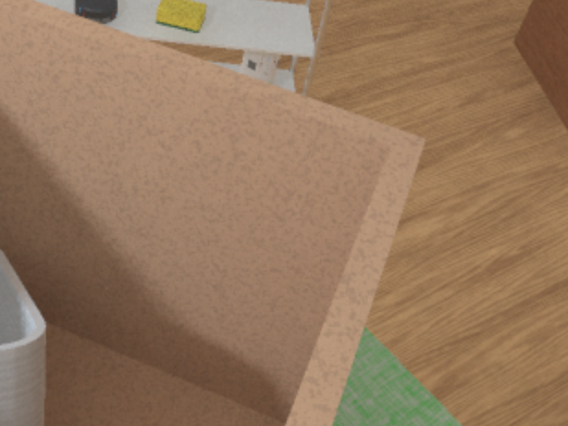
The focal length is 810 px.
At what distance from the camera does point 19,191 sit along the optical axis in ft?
1.377

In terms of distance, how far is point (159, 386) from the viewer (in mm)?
478

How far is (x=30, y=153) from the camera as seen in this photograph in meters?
0.397

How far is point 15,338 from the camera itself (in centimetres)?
38.7

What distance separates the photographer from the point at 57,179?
40.3 centimetres

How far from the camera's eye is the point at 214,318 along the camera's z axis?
43.5 cm

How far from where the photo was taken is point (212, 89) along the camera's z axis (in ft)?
1.096

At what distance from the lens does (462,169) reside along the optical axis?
177.0 centimetres

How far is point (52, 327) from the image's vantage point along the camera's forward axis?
0.491 meters
